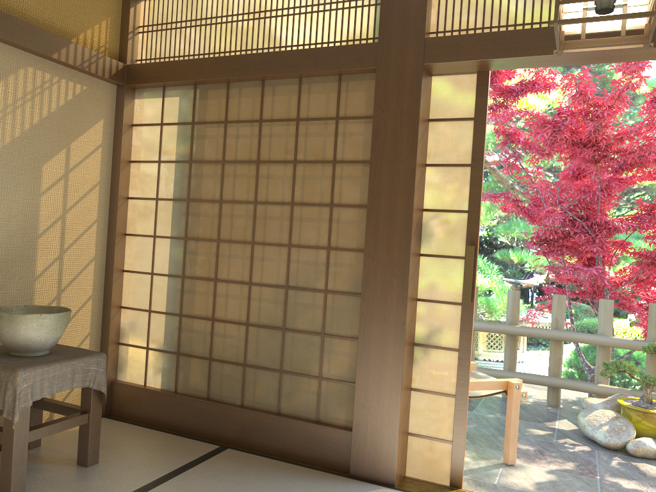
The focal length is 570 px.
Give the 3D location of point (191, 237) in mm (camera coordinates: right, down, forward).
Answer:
(-883, -52, 3666)

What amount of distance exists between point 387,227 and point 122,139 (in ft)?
6.46

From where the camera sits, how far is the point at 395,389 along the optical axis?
9.82 ft

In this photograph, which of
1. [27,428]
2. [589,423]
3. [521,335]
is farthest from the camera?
[521,335]

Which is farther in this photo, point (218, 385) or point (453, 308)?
point (218, 385)

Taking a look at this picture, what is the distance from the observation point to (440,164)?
10.2 feet

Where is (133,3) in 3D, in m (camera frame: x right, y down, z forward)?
(-1.31, -1.64, 3.83)

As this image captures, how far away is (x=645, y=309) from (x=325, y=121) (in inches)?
171

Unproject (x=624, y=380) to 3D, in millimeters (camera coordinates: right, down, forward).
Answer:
(4299, 1957, 8243)

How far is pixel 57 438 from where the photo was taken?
3.34 meters

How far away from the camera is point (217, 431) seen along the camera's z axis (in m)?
3.50

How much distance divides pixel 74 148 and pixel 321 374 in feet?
6.81

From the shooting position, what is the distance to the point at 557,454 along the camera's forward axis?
155 inches

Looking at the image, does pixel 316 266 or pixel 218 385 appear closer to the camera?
pixel 316 266

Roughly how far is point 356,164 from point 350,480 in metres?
1.72

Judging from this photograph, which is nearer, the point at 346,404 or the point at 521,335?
the point at 346,404

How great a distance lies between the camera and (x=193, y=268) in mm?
3661

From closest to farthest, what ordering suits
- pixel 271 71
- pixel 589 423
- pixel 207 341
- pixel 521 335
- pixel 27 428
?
pixel 27 428 → pixel 271 71 → pixel 207 341 → pixel 589 423 → pixel 521 335

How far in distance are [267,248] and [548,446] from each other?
98.8 inches

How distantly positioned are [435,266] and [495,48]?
116cm

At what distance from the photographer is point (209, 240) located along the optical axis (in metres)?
3.61

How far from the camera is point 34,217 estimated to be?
3.33m

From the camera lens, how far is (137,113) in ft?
12.7
